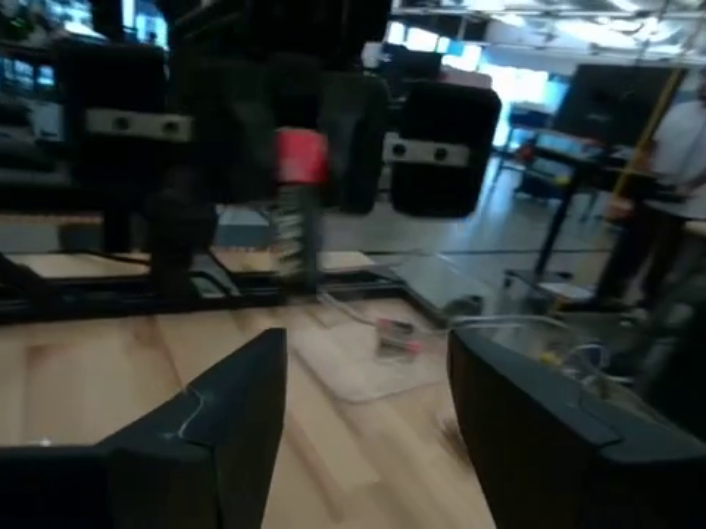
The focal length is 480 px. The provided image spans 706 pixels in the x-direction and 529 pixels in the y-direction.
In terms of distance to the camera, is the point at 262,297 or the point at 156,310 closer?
the point at 156,310

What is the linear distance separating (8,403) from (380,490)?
0.333 meters

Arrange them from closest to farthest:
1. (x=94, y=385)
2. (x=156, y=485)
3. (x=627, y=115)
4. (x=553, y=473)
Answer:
1. (x=156, y=485)
2. (x=553, y=473)
3. (x=94, y=385)
4. (x=627, y=115)

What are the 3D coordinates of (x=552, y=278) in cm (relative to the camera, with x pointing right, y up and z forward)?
(143.1, -10.1, 355.3)

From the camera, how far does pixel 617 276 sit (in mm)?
3080

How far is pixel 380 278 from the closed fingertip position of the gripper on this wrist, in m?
0.696

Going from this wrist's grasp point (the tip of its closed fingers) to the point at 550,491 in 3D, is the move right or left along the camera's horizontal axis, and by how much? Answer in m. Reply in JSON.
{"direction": "right", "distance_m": 0.025}

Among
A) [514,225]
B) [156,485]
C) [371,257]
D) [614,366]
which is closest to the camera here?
[156,485]

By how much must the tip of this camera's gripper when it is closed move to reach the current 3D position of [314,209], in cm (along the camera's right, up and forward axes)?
(-1.5, 3.6, 3.6)

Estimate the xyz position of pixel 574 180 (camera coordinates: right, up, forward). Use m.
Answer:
(1.391, 0.535, 3.113)

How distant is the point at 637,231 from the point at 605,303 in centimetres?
50.1

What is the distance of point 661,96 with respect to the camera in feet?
8.668

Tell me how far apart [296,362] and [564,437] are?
0.507m

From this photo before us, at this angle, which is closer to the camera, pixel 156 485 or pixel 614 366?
pixel 156 485

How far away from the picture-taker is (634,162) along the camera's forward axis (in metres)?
2.773

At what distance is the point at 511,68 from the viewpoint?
15.173ft

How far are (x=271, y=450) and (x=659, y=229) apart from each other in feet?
10.943

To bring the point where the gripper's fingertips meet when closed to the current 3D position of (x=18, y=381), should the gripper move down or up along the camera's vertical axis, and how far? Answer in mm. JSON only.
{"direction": "down", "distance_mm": 90}

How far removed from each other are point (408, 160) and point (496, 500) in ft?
0.545

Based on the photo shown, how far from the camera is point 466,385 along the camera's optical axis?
9.5 centimetres

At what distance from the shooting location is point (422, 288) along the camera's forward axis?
779 millimetres

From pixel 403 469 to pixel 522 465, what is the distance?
15.68 inches

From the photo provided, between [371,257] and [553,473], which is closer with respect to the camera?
[553,473]

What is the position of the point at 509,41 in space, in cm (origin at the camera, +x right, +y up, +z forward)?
(149.4, 214.4, 469.0)

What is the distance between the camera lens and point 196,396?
0.229ft

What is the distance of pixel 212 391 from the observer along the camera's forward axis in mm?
72

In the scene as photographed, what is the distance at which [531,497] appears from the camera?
73 mm
